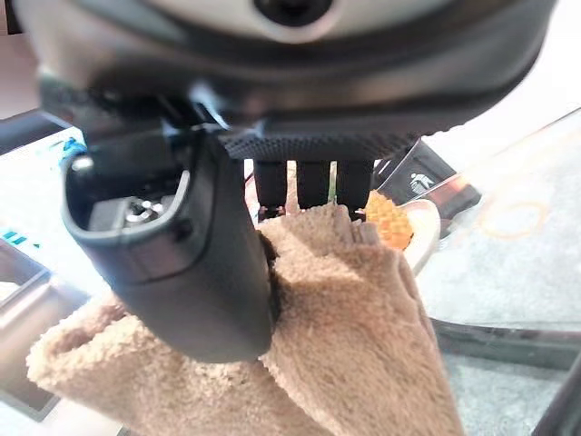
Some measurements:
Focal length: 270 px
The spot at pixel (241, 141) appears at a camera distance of 3.0 inches.
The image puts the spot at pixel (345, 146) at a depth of 3.1 inches.
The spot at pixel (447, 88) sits 2.1 inches from the camera.
